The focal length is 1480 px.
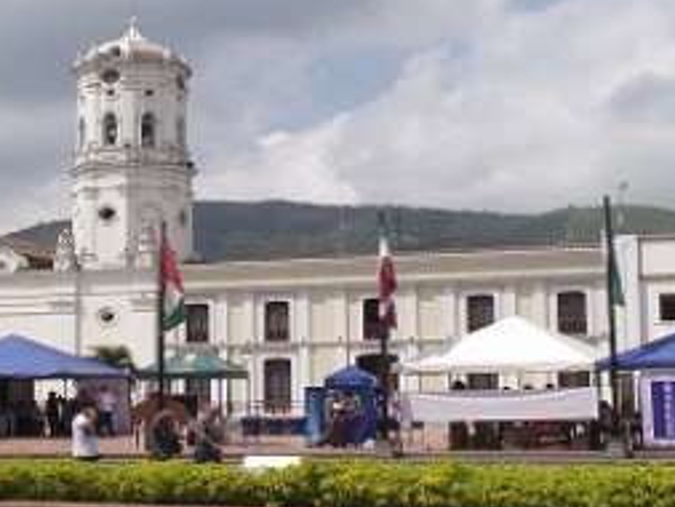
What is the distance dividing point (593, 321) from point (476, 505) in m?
37.1

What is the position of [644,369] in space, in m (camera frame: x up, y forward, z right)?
(-2.33, 29.94, 6.10)

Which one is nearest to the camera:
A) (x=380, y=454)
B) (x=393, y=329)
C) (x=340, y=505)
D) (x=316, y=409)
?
(x=340, y=505)

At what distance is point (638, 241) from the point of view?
48024 millimetres

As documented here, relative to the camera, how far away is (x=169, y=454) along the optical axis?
2322 cm

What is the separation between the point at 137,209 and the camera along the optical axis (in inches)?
2376

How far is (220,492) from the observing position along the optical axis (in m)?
16.3

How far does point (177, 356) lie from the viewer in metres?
46.3

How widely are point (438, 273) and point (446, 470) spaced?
37.9m

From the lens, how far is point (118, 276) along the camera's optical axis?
56.4m

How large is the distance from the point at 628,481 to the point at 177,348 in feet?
137

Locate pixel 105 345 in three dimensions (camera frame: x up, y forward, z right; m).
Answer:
(-3.52, 55.86, -8.87)

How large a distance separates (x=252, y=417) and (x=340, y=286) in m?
9.67

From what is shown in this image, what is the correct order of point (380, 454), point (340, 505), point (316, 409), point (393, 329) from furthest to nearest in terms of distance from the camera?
point (393, 329) > point (316, 409) > point (380, 454) > point (340, 505)

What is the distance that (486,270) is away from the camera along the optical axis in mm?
52513

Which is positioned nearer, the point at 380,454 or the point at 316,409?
the point at 380,454

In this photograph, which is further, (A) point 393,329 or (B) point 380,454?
(A) point 393,329

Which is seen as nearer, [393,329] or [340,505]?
[340,505]

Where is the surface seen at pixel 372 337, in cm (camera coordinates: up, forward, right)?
(-303, 5321, 122)

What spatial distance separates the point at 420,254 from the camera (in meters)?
53.6

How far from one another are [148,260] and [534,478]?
144ft

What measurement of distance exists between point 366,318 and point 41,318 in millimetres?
13238

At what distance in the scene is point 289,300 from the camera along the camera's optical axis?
54.4 metres
